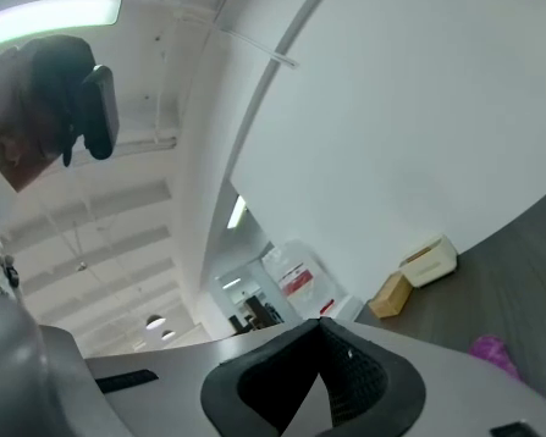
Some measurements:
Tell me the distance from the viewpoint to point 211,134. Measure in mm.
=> Roughly 1510 millimetres
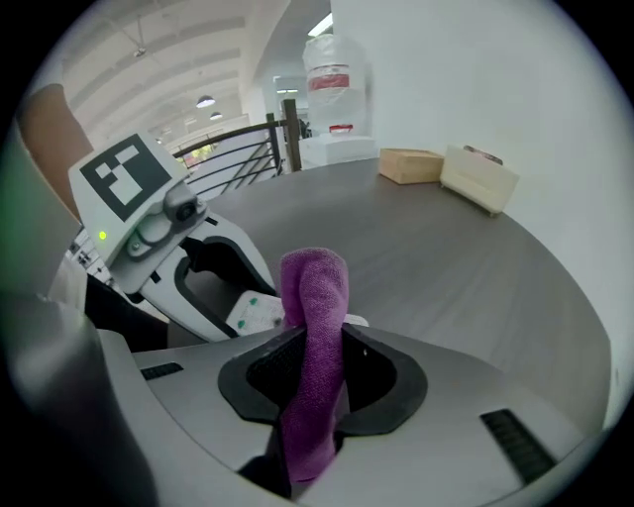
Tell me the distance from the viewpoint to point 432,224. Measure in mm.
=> Roughly 244 millimetres
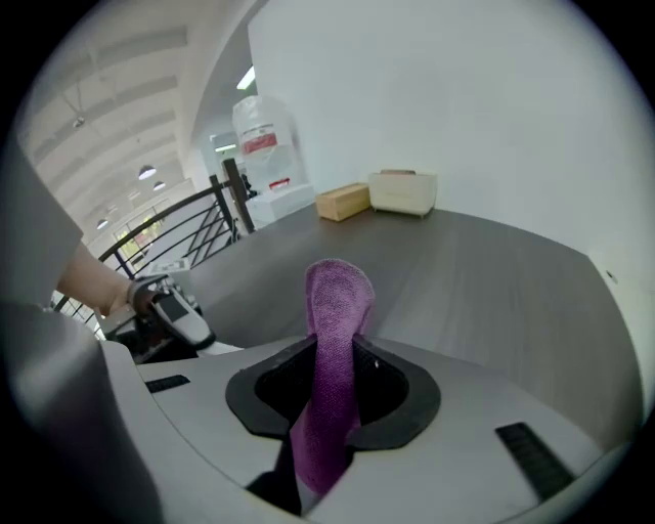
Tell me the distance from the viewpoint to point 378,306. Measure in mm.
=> Roughly 223 millimetres
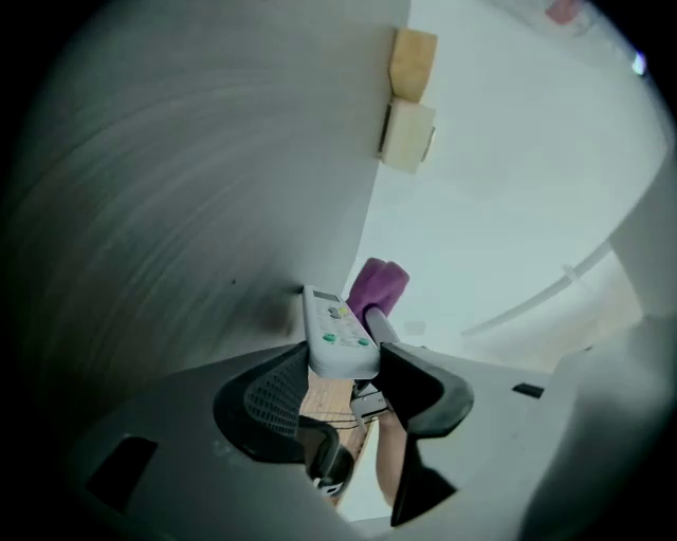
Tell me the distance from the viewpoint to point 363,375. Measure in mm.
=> Roughly 85 millimetres
